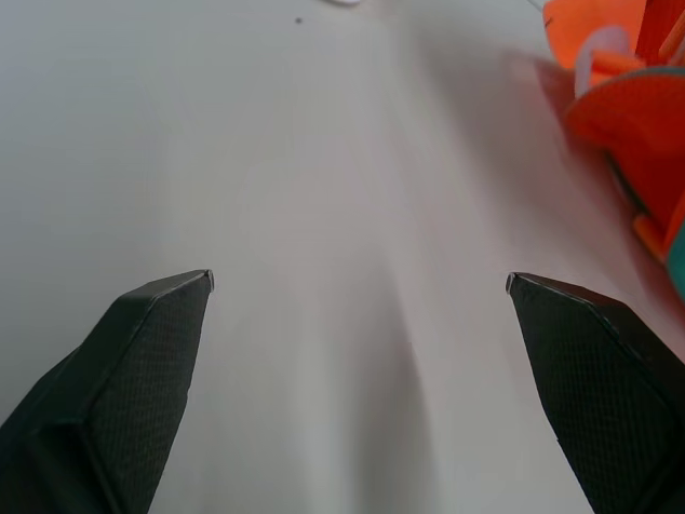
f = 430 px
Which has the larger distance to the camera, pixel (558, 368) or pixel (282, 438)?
pixel (282, 438)
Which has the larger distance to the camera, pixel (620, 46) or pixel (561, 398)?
pixel (620, 46)
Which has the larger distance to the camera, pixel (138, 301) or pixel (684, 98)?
pixel (684, 98)
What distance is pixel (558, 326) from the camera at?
3.2in
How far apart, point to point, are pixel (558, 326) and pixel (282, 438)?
2.9in
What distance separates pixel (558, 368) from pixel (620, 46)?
8.0in
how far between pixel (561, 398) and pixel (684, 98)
5.9in
